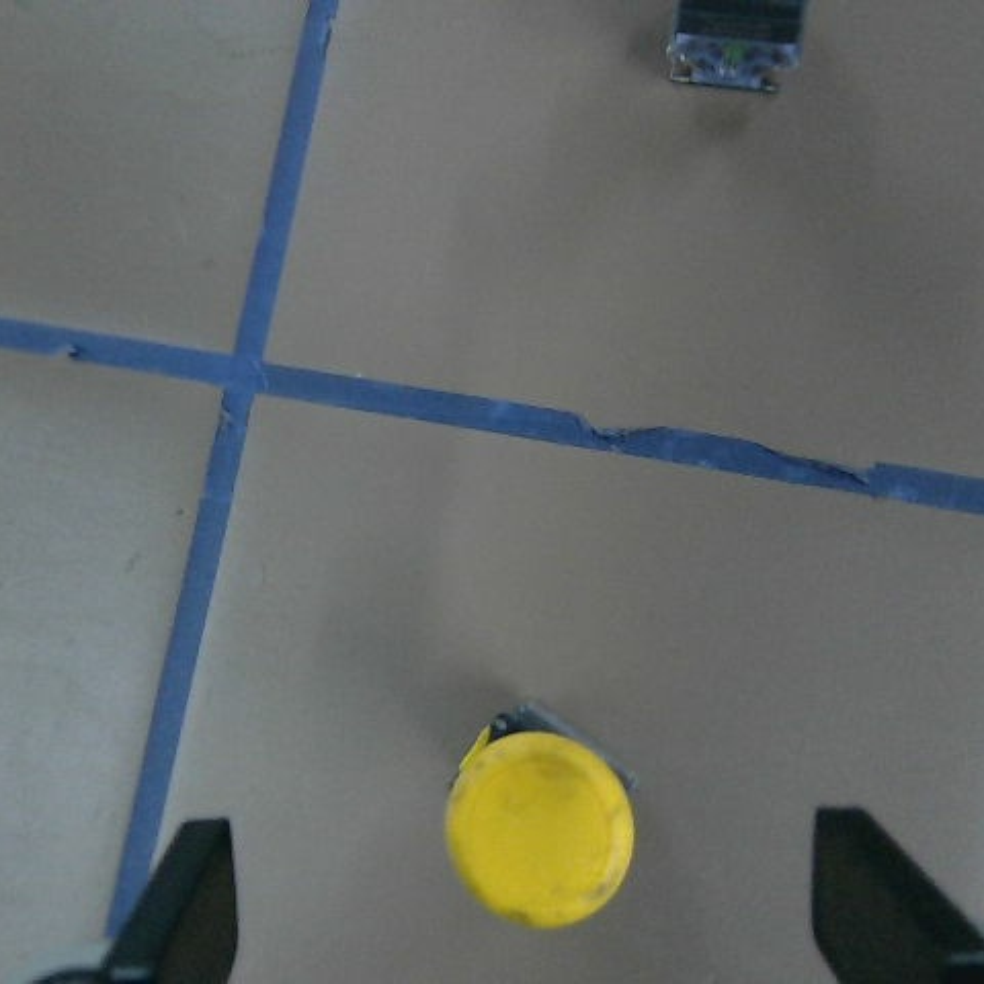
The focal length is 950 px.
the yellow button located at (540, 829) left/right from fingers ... Right 0.009 m
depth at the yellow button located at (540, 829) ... 0.213 m
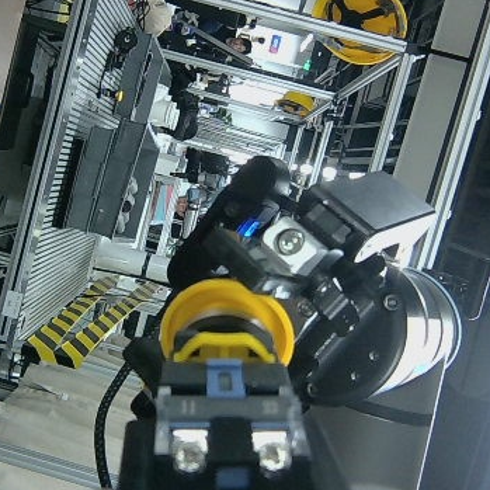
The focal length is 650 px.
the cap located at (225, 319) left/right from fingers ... Right 0.004 m
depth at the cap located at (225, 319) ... 0.189 m
